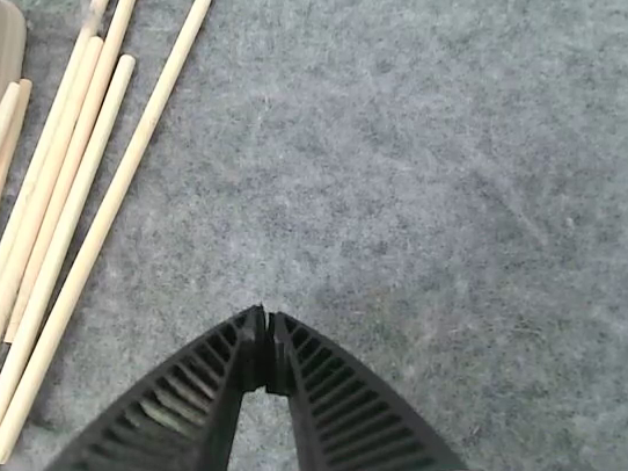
Question: How much distance lies between the spot at pixel (440, 251) and the spot at pixel (394, 266), point to point? [centimeters] Leave out the unit.
Answer: 1.6

Question: Give me the range from the camera to the spot at pixel (440, 251). [centimeters] Leave out the unit.
Answer: 17.0

Question: What's the z-distance of the spot at pixel (394, 266) from the camera? [centimeters] Leave out the unit.
Answer: 17.0

